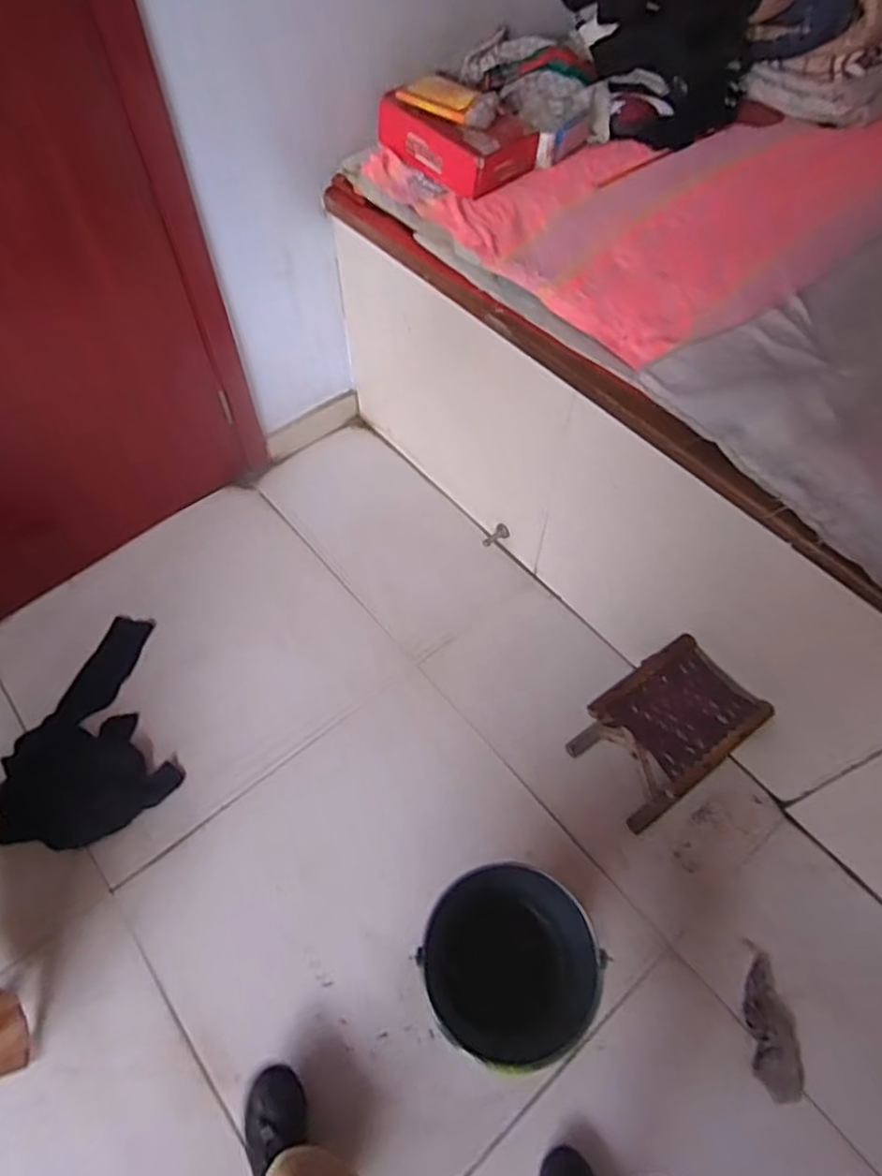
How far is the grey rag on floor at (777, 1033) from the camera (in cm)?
125.2
